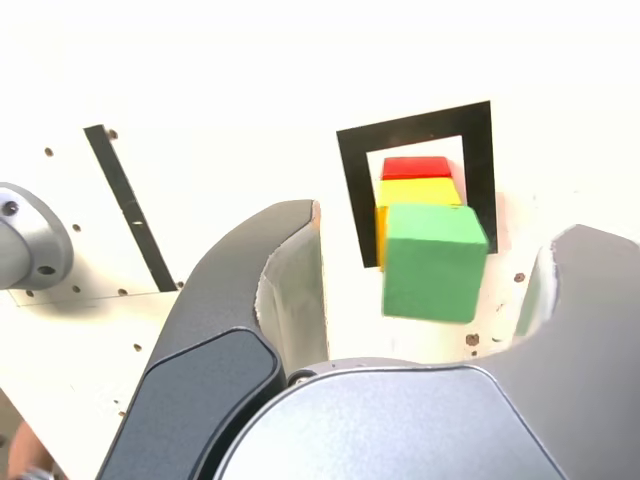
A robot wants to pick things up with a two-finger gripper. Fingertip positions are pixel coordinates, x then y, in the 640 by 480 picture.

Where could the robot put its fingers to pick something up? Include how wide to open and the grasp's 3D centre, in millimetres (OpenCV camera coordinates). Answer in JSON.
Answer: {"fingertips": [[360, 242], [498, 252]], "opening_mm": 59, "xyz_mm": [49, 3, 171]}

